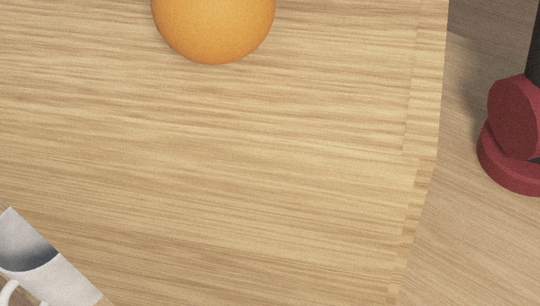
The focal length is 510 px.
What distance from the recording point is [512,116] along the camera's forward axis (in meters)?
0.544

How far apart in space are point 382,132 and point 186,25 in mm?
100

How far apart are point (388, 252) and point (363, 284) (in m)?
0.058

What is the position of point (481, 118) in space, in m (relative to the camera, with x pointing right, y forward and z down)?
(0.277, 0.668, -0.046)

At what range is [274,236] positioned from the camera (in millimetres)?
315

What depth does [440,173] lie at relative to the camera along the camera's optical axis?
62.7cm

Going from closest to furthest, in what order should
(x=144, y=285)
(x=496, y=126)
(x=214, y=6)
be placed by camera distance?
(x=214, y=6), (x=144, y=285), (x=496, y=126)

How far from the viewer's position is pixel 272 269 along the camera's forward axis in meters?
0.362

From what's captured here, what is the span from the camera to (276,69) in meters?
0.259

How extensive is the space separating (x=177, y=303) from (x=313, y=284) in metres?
0.189

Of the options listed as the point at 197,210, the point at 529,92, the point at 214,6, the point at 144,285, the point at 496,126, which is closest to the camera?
the point at 214,6

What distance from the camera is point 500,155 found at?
0.592 m

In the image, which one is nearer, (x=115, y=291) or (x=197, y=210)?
(x=197, y=210)

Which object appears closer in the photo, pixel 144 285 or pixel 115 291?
pixel 144 285

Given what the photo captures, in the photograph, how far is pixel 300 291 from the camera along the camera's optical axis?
38.5 centimetres

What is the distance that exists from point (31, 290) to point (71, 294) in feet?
0.131

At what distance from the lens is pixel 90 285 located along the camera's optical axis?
551mm

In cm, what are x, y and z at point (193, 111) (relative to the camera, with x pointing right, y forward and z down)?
(-3.7, 24.9, -2.0)

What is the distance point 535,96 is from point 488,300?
21.5cm

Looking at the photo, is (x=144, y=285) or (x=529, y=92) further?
(x=529, y=92)

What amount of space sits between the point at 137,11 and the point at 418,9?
0.159m

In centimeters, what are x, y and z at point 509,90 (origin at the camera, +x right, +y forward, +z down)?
(25.2, 53.7, -6.6)

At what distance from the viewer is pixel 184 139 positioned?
24.8 cm
